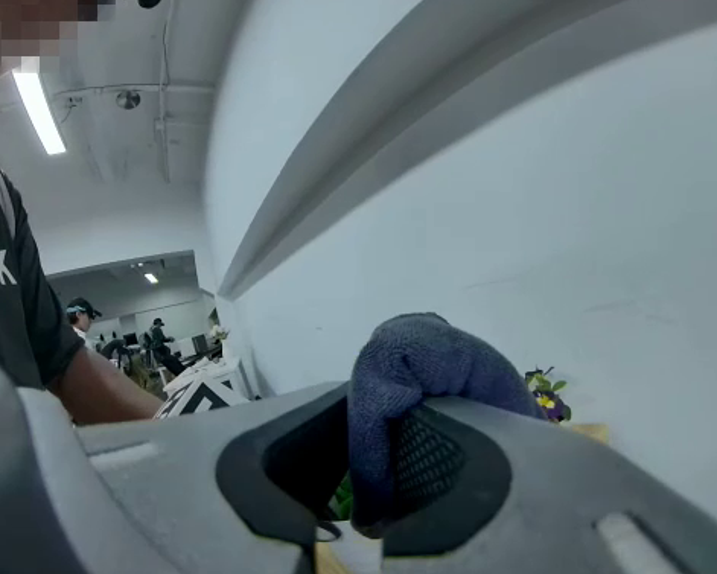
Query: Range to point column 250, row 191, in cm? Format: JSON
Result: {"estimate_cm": 84.3}
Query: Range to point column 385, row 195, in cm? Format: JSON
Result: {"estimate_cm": 53.5}
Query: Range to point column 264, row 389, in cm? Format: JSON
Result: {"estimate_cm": 244.8}
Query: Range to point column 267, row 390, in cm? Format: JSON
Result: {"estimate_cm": 232.7}
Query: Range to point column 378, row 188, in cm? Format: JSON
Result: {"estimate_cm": 54.8}
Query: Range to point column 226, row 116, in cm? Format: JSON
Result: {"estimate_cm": 112.2}
